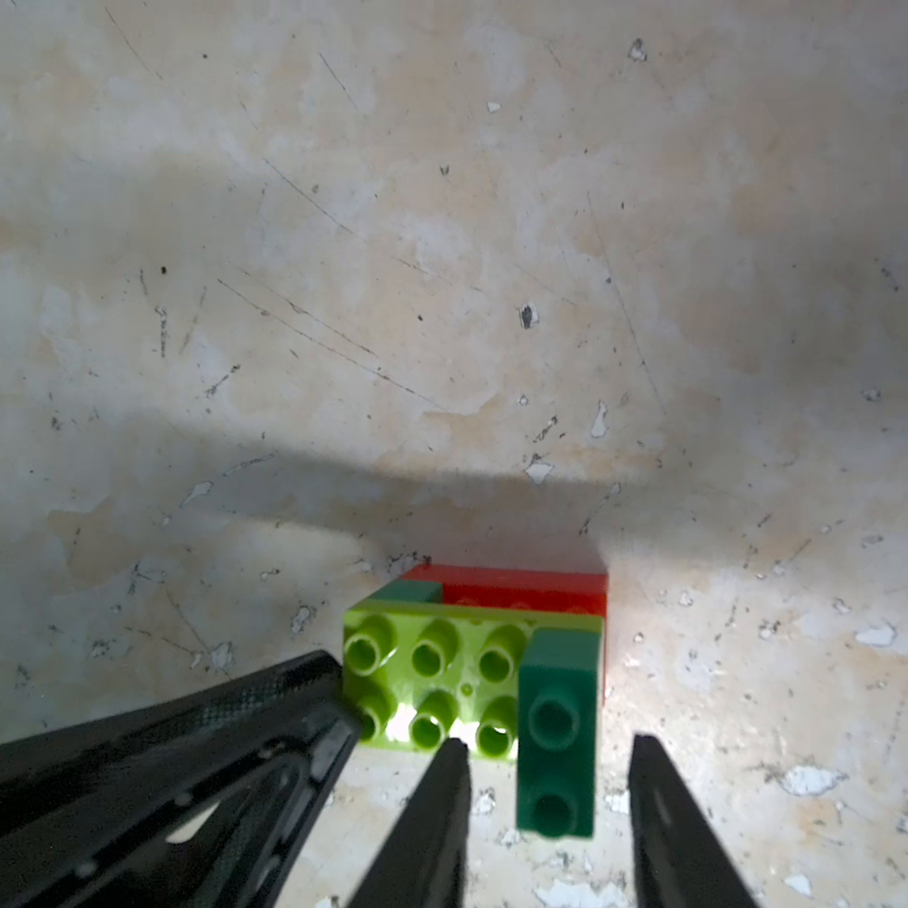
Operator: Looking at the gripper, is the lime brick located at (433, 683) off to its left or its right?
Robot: left
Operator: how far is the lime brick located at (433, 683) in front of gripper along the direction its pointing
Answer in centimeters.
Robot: 2.5
